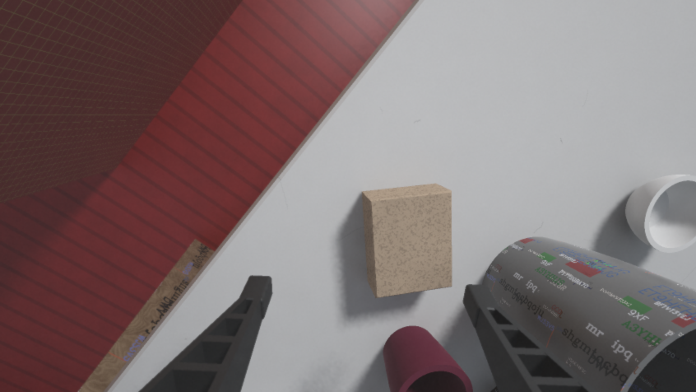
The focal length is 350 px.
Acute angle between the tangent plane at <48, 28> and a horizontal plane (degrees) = 90
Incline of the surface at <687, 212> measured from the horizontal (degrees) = 68
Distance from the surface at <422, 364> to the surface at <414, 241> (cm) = 6.7
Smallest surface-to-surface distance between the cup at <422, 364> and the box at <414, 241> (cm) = 3.4
